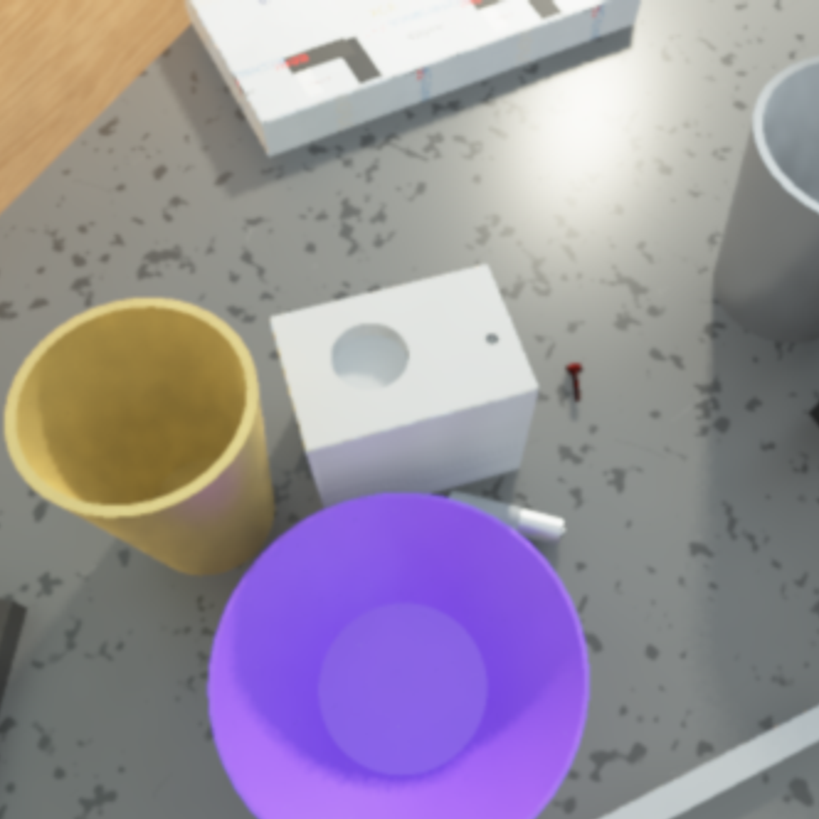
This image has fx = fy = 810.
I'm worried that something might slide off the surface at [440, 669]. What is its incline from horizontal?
Around 0°
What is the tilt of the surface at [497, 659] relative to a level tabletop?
Around 49°
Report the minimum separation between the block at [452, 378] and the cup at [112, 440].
Around 11 millimetres
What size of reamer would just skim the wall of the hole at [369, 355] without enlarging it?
Around 26 millimetres
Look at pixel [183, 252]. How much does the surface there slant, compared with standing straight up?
Around 90°
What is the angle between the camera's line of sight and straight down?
Around 28°
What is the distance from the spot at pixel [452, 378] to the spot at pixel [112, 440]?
Around 119 millimetres
